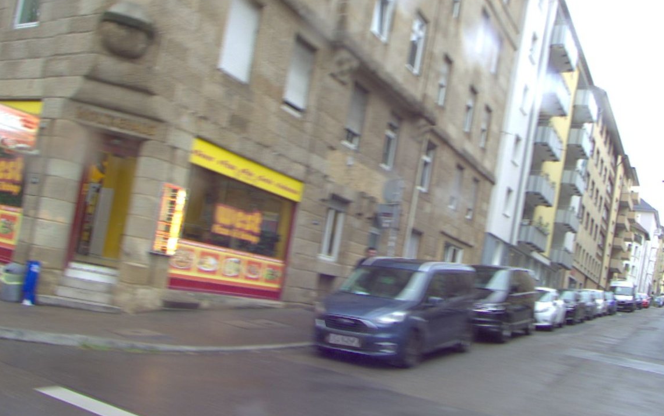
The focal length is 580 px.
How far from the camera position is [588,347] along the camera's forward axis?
15231 millimetres

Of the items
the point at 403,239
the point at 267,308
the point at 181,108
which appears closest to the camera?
the point at 181,108

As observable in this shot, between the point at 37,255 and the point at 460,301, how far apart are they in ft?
26.6

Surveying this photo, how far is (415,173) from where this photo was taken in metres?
20.3

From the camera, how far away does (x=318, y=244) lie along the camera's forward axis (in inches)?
616

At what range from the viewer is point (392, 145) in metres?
19.3

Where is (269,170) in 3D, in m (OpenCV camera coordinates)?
(-1.48, -0.84, 13.83)

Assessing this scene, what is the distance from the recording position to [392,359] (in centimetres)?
900

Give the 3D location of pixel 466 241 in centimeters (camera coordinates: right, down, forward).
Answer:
(600, 145, 2552)

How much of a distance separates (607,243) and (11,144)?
6612cm

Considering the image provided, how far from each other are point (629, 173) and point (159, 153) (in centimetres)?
7371

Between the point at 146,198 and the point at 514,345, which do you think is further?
the point at 514,345

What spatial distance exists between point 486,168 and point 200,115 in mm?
17821

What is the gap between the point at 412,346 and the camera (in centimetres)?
938

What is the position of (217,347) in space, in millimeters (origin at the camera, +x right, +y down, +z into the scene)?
(-1751, 2054, 8710)

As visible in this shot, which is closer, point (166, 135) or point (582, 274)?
point (166, 135)

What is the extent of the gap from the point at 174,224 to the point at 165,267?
845 millimetres

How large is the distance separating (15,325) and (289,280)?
768 centimetres

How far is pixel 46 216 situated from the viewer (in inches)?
413

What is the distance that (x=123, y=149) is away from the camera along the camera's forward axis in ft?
37.9

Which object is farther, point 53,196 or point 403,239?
point 403,239

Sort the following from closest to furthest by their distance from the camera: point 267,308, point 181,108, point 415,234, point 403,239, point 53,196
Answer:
1. point 53,196
2. point 181,108
3. point 267,308
4. point 403,239
5. point 415,234

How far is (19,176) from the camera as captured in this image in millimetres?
11593
